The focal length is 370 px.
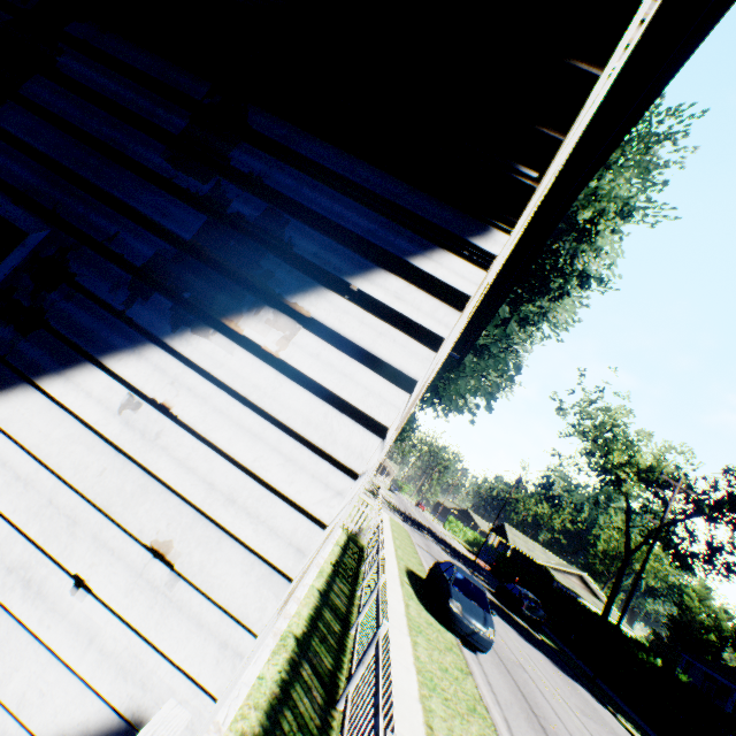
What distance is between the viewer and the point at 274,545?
1481 millimetres

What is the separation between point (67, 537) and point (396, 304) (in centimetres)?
171

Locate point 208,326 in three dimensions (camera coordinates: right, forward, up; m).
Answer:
(-0.75, 1.73, 0.20)

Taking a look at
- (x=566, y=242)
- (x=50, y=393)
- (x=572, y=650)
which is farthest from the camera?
(x=572, y=650)

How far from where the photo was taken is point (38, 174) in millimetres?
1993

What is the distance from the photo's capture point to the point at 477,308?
1134cm

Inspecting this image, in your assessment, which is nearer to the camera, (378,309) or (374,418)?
(374,418)

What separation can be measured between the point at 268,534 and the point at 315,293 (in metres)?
1.07

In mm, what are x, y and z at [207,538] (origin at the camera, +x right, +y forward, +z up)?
(-651, 1494, -693)

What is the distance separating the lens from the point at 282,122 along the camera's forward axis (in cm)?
203

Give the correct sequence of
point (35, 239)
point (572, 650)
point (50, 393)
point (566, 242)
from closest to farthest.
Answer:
point (50, 393) < point (35, 239) < point (566, 242) < point (572, 650)

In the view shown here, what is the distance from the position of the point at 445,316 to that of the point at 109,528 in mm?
1696

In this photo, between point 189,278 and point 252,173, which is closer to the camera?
point 189,278

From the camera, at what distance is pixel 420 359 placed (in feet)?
5.46

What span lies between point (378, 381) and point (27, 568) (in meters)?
1.62

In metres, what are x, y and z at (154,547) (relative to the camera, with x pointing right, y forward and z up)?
(-0.86, 1.49, -0.73)

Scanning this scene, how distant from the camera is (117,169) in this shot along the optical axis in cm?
199

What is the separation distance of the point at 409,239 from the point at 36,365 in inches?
73.2

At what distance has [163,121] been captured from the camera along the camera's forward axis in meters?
2.06

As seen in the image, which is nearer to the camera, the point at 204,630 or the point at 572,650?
the point at 204,630

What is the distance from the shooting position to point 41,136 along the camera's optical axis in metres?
2.06

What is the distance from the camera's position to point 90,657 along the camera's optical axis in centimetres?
140

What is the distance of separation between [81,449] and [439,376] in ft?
71.4
